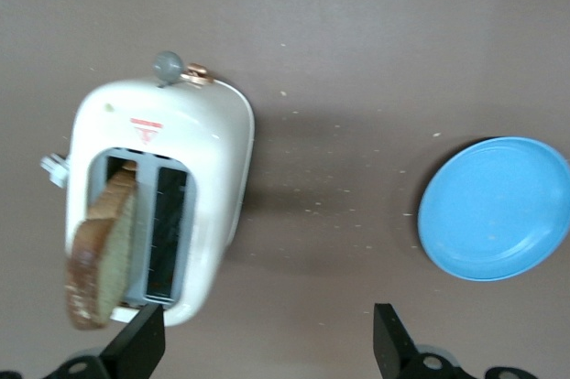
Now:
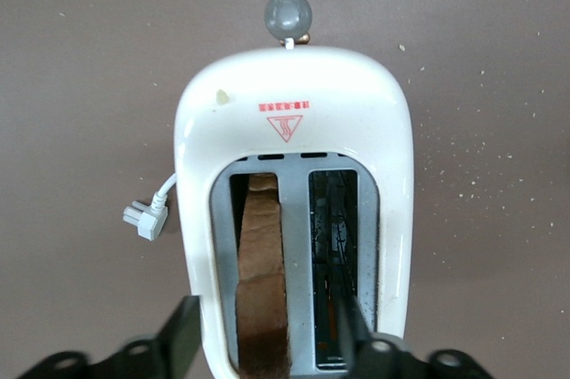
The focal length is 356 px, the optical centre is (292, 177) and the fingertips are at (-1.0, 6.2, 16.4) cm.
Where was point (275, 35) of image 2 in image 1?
[157, 74]
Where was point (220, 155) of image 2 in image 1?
[102, 142]
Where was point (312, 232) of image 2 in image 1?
[159, 206]
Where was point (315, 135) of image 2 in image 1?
[163, 145]
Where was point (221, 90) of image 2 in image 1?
[108, 103]
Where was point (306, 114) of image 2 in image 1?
[159, 132]
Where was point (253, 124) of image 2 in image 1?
[125, 128]
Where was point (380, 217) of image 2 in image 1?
[196, 205]
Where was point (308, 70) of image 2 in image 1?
[166, 105]
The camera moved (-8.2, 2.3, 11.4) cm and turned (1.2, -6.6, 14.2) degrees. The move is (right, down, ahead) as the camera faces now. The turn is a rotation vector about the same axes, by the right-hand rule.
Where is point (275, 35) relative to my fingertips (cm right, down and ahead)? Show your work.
Same point in image 1: (157, 74)
Lens distortion: small
Without the rotation = (157, 74) rotated by (-1.2, 6.6, -14.2) degrees = (183, 115)
Shift in x = 183 − 275 = -92 px
Pixels from centre = 183 − 292 = -109 px
Depth = (focal length × move right − pixels from centre × move ahead) ÷ shift = (356 × (-8.2) − (-109) × 11.4) ÷ (-92) = (-2919.2 − (-1242.6)) ÷ (-92) = -1676.6 ÷ (-92) = 18.2 cm
Right of the camera = (x − centre x) × depth ÷ focal length = (275 − 292) × 18.2 ÷ 356 = -0.9 cm
Down from the camera = (y − centre y) × depth ÷ focal length = (35 − 177) × 18.2 ÷ 356 = -7.3 cm
From the fingertips = (right, down, depth) − fingertips = (-0.9, -7.3, 18.2) − (-1.0, 6.2, 16.4) = (0.1, -13.5, 1.8) cm
Would closing now pinch that exact spot? no
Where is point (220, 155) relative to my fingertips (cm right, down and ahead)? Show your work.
Same point in image 1: (102, 142)
Lens distortion: small
Without the rotation = (102, 142) rotated by (-1.2, 6.6, -14.2) degrees = (150, 191)
Shift in x = 150 − 220 = -70 px
Pixels from centre = 150 − 292 = -142 px
Depth = (focal length × move right − pixels from centre × move ahead) ÷ shift = (356 × (-8.2) − (-142) × 11.4) ÷ (-70) = (-2919.2 − (-1618.8)) ÷ (-70) = -1300.4 ÷ (-70) = 18.6 cm
Right of the camera = (x − centre x) × depth ÷ focal length = (220 − 292) × 18.6 ÷ 356 = -3.8 cm
Down from the camera = (y − centre y) × depth ÷ focal length = (155 − 177) × 18.6 ÷ 356 = -1.1 cm
From the fingertips = (right, down, depth) − fingertips = (-3.8, -1.1, 18.6) − (-1.0, 6.2, 16.4) = (-2.8, -7.3, 2.2) cm
Would closing now pinch that exact spot? no
